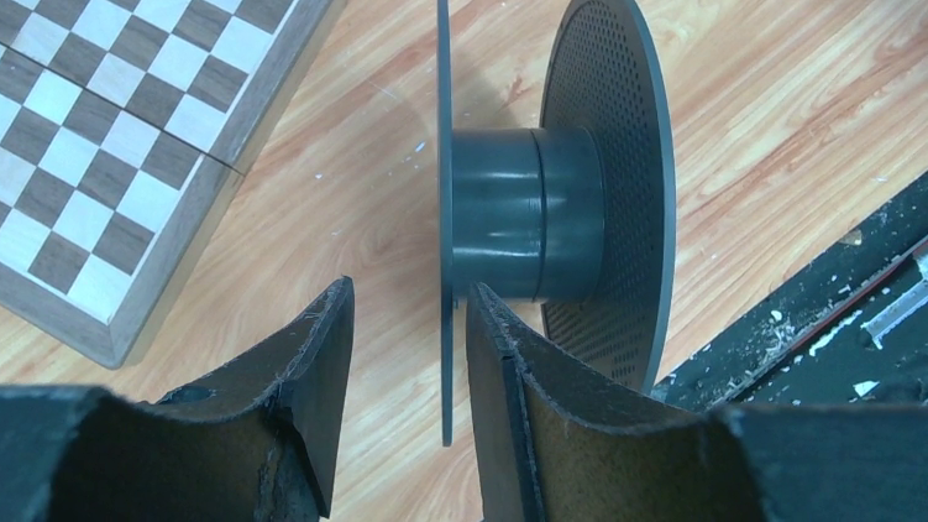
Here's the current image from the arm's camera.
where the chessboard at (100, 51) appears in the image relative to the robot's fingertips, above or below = above
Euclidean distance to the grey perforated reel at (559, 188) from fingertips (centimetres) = 9
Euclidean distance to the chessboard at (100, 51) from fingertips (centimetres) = 31
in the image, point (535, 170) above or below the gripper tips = above
